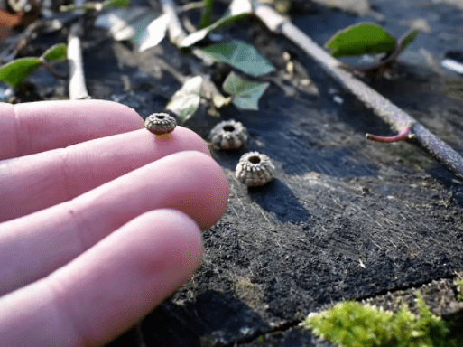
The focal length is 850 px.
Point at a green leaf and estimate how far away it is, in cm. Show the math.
Position in the image: (239, 57)
Edge pixels: (201, 48), (273, 69)
Size in pixels = √((273 - 201)² + (69 - 48)²) = 75 px
True size ≈ 2.0 cm
Depth = focal length · true size / size in pixels = 850 · 2.0 / 75 = 22.7 cm
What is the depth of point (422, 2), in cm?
26.2
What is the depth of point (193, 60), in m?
0.232
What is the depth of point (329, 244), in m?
0.179
